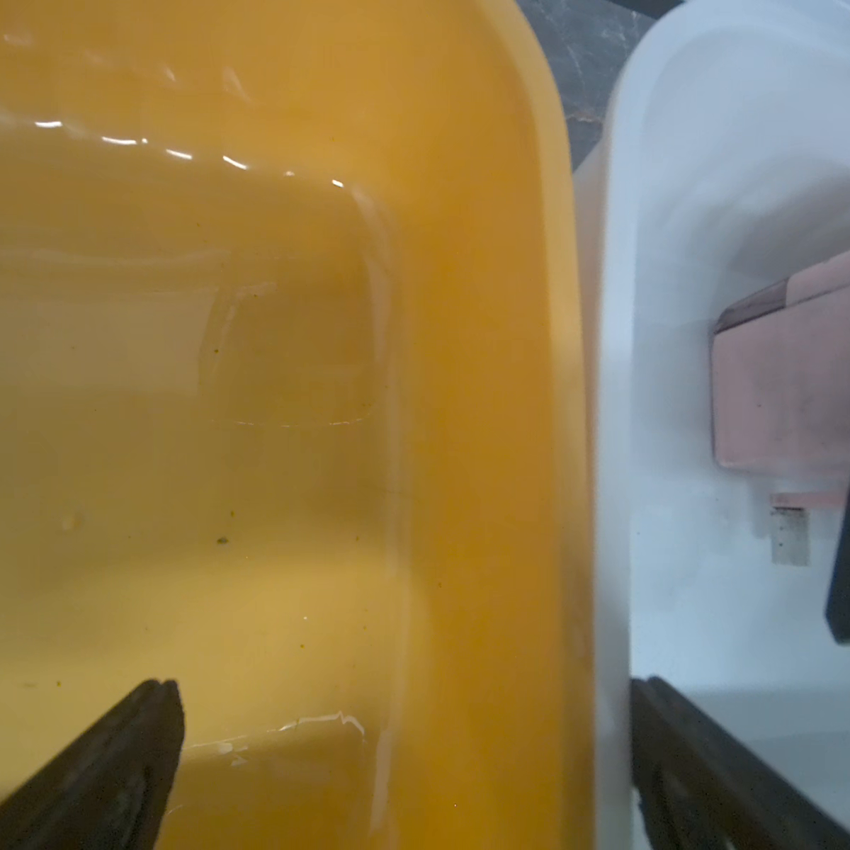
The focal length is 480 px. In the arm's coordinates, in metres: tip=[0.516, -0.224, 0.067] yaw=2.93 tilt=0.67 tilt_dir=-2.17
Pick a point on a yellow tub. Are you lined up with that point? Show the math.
Yellow tub: at (154, 334)
Going straight down, the gripper lands at: (348, 631)
Gap right in the picture ≈ -0.058 m
Gap up in the picture ≈ 0.083 m
Picture right, in the arm's axes = (cos(yaw), sin(yaw)) = (cos(2.93), sin(2.93)) = (-0.978, 0.210)
Picture up, in the arm's axes = (-sin(yaw), cos(yaw)) = (-0.210, -0.978)
Move = gap right × picture right + gap up × picture up = -0.058 × (-0.978, 0.210) + 0.083 × (-0.210, -0.978) = (0.039, -0.093) m
Target = tip + move = (0.516, -0.224) + (0.039, -0.093) = (0.555, -0.317) m
Length of the move = √(0.039² + (-0.093)²) = 0.101 m
Lined up (within 0.02 m)? 0.101 ≥ 0.02, so no
